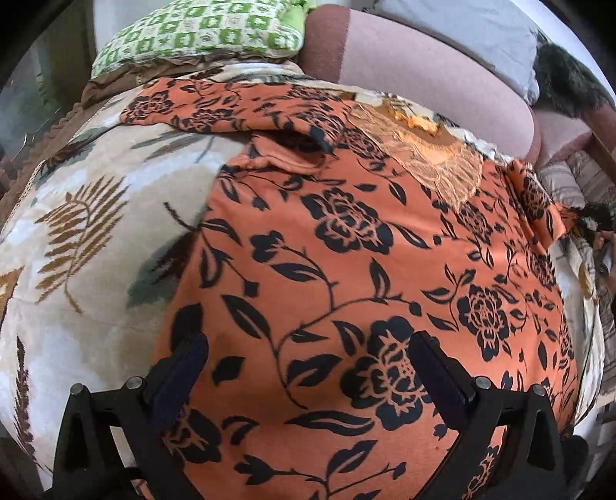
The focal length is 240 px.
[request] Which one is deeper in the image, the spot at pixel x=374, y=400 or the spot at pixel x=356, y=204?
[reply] the spot at pixel x=356, y=204
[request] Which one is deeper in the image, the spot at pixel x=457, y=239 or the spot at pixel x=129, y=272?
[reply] the spot at pixel x=457, y=239
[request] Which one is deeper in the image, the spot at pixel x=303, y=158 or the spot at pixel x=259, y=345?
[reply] the spot at pixel x=303, y=158
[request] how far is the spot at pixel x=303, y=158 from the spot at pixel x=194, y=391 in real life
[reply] ~20.8 cm
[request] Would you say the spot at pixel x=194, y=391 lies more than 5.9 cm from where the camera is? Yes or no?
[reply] yes
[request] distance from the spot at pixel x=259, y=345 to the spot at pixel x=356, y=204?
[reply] ~14.6 cm
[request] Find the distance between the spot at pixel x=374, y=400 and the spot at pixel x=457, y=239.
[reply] ~18.2 cm
